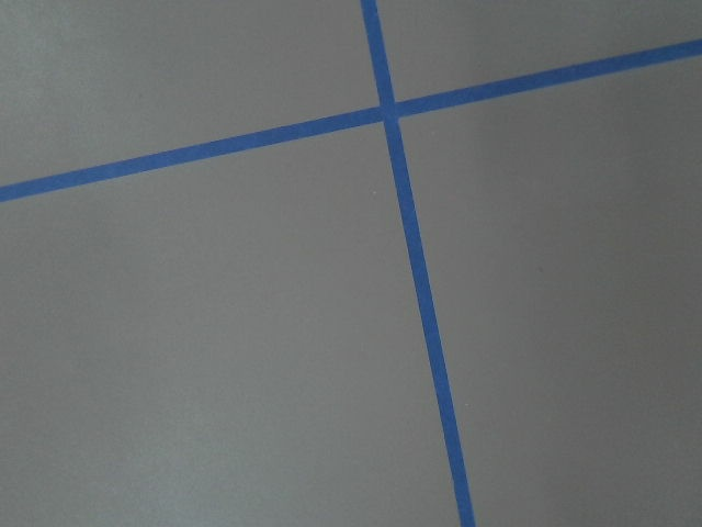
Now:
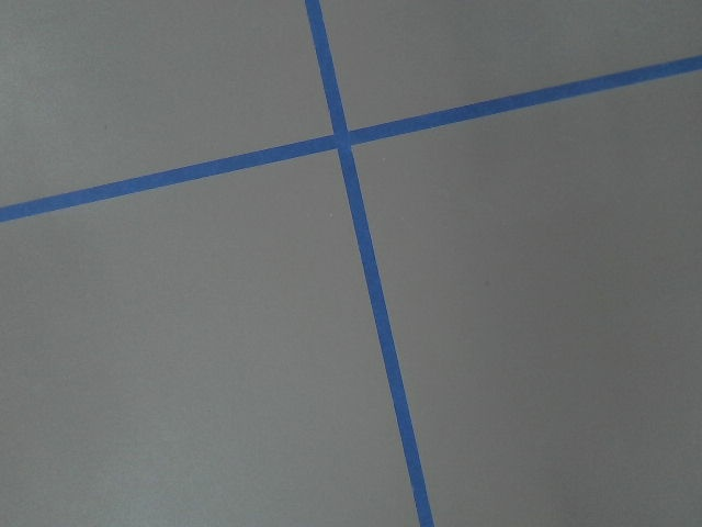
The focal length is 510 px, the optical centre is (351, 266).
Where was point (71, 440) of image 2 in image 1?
[102, 421]
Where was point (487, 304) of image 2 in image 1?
[539, 291]
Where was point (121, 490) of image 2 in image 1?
[152, 473]
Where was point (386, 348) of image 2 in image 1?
[430, 335]
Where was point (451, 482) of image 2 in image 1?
[495, 478]
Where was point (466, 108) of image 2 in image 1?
[523, 79]
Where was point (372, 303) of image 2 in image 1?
[416, 287]
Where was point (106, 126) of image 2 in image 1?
[142, 96]
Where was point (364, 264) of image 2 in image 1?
[409, 245]
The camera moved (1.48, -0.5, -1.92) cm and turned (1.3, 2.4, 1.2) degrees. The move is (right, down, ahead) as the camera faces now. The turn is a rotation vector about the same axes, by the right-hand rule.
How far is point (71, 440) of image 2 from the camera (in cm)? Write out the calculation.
In image 1: (102, 421)
Lens distortion: small
With the camera's turn undone = (102, 421) rotated by (-1.3, -2.4, -1.2) degrees = (77, 443)
Shift in x = 77 - 71 = 6 px, too small to triangulate
Depth by eye ≈ 36.1 cm
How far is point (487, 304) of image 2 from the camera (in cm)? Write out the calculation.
In image 1: (539, 291)
Lens distortion: small
With the camera's turn undone = (539, 291) rotated by (-1.3, -2.4, -1.2) degrees = (516, 298)
Shift in x = 516 - 487 = 29 px
Pixels from centre = 516 - 351 = 165 px
Depth = (focal length * move right - pixels from centre * move ahead) / shift = (510 * 1.48 - 165 * (-1.92)) / 29 = (754.8 - (-316.8)) / 29 = 1071.6 / 29 = 37.0 cm
